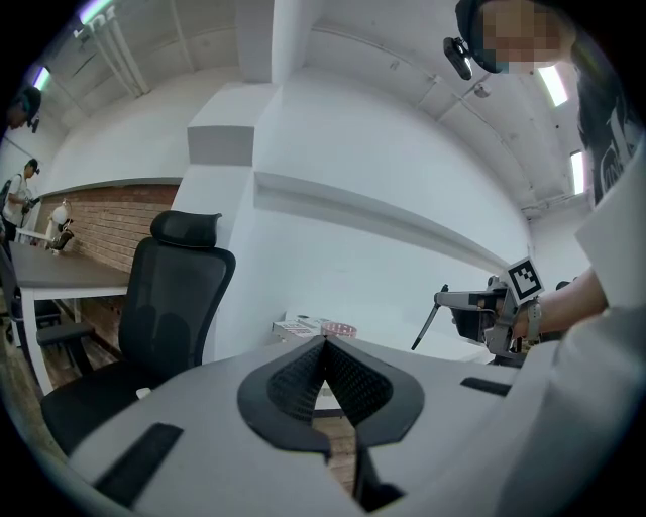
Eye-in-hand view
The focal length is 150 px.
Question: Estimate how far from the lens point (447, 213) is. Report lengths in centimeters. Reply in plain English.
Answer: In camera coordinates, point (447, 213) has a depth of 101.6 cm.

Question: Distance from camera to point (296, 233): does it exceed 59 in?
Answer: No

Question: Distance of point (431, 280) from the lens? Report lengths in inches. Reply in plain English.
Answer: The camera is separated from point (431, 280) by 42.6 in.

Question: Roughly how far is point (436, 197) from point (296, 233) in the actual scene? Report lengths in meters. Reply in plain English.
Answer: Point (436, 197) and point (296, 233) are 1.125 m apart.

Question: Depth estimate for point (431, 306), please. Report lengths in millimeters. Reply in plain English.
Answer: Seen from the camera, point (431, 306) lies at a depth of 1056 mm.

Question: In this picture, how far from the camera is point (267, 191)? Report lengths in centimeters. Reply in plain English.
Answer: The z-distance from the camera to point (267, 191) is 89.0 cm.

